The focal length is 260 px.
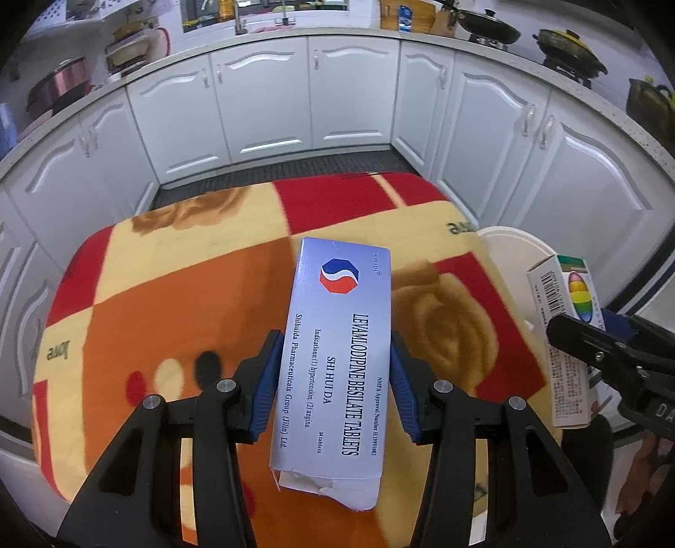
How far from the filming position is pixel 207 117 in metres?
1.003

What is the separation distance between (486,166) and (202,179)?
139.3cm

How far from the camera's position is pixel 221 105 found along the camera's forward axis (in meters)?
0.980

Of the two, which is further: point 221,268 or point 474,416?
point 221,268

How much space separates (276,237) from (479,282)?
0.208m

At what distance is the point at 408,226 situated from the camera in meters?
0.268

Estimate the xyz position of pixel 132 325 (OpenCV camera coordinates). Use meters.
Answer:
(-0.198, 0.049, 0.195)

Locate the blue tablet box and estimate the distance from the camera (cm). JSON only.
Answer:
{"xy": [337, 358], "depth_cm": 9.9}

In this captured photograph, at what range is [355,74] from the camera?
1011mm

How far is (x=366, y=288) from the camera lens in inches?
4.53

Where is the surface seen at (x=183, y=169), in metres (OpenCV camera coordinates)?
(-0.834, -0.589, 1.175)

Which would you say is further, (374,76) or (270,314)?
(374,76)

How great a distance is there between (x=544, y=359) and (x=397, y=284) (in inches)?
6.51

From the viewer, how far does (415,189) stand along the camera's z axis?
12.41 inches

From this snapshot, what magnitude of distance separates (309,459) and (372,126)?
60.25 inches

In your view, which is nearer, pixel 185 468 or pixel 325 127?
pixel 185 468

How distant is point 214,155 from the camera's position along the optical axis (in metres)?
1.190

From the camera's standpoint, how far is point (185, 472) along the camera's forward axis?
0.123 meters
